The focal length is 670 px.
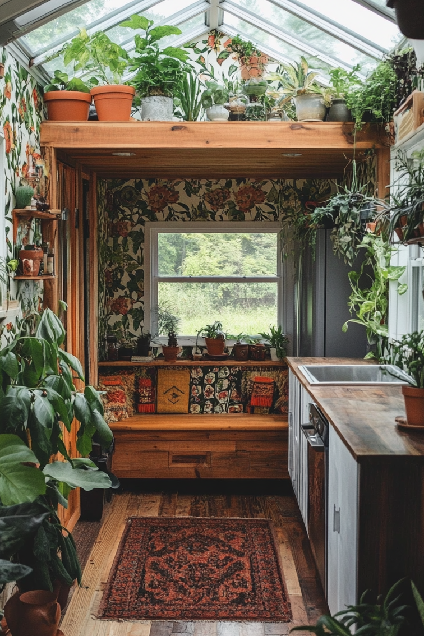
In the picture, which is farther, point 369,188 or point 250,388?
point 250,388

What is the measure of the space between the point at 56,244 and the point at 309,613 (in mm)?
2388

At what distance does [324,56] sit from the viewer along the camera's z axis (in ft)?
13.1

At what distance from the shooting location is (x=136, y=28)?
3.58 m

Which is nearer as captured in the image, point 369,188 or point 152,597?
point 152,597

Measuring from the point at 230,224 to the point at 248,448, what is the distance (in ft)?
5.75

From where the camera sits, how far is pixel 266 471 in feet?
15.1

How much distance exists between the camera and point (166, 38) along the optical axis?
4347 mm

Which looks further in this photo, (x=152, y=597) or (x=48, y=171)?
(x=48, y=171)

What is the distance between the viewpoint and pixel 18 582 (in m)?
2.75

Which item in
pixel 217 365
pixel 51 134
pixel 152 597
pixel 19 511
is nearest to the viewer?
pixel 19 511

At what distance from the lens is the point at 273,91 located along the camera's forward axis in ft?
13.5

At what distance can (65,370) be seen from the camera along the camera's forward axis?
119 inches

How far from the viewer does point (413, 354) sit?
95.7 inches

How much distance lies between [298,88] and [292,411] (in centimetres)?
191

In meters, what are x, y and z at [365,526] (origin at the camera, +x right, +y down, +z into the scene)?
(0.49, 0.66, 2.12)

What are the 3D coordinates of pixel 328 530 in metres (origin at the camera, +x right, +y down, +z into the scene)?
(0.48, 0.88, 2.76)

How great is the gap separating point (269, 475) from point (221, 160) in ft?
7.01

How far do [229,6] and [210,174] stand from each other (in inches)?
46.2

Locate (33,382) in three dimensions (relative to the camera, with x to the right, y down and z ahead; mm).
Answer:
(-767, 276, 2877)

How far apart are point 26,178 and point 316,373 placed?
6.30ft

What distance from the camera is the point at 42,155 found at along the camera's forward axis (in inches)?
149

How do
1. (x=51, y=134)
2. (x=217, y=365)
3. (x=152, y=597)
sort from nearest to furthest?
1. (x=152, y=597)
2. (x=51, y=134)
3. (x=217, y=365)
